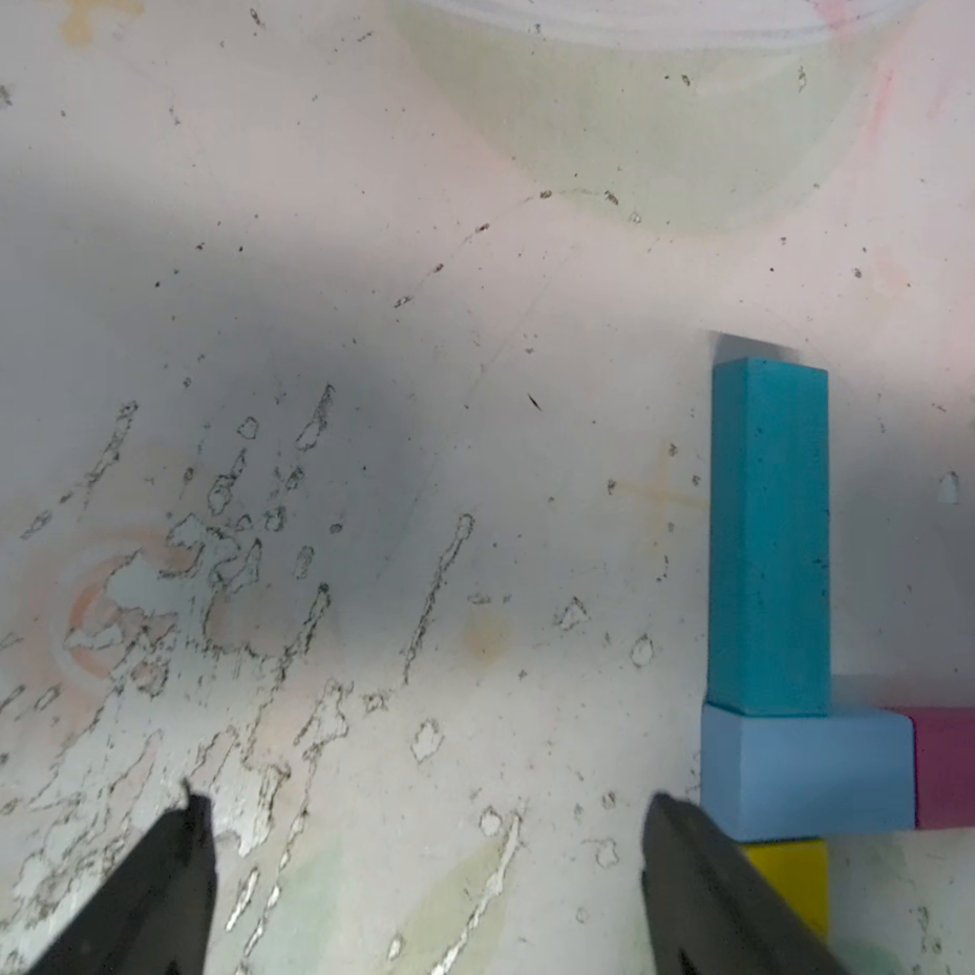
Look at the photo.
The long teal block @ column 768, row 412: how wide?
around 3.1 cm
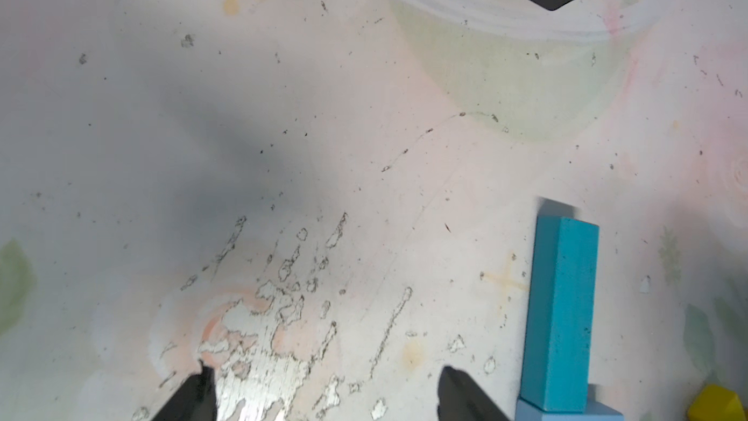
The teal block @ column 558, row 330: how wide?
around 3.2 cm
